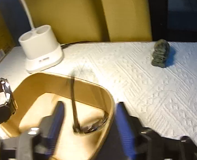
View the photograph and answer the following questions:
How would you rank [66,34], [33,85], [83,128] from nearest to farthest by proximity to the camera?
[83,128], [33,85], [66,34]

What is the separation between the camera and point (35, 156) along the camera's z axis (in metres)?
0.061

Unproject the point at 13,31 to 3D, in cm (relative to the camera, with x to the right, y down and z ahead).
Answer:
(-30.6, -17.1, 40.9)

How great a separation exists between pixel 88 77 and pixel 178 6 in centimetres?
45.2

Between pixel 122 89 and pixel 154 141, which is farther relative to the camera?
pixel 122 89

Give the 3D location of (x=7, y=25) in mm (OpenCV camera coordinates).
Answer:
(-323, -188, 387)

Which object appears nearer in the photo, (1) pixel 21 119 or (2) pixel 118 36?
(1) pixel 21 119

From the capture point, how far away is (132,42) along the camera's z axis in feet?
1.087

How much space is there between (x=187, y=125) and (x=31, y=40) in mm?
364

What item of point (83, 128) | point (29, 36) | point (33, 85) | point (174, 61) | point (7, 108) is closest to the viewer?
point (7, 108)

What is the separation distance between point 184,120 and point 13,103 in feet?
0.765

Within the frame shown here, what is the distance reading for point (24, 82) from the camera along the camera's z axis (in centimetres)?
21.7

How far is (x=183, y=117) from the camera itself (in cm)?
17.9

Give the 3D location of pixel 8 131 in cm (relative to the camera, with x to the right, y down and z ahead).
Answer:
(-12.8, 7.8, 16.0)

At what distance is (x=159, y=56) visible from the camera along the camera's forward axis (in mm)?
246

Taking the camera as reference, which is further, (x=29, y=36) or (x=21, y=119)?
(x=29, y=36)

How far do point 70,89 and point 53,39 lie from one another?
18.5 cm

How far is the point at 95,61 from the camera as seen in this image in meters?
0.307

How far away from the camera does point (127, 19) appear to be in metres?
0.284

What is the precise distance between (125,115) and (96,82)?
168 mm

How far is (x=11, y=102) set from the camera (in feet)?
0.427

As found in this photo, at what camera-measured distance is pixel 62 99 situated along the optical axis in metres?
0.236
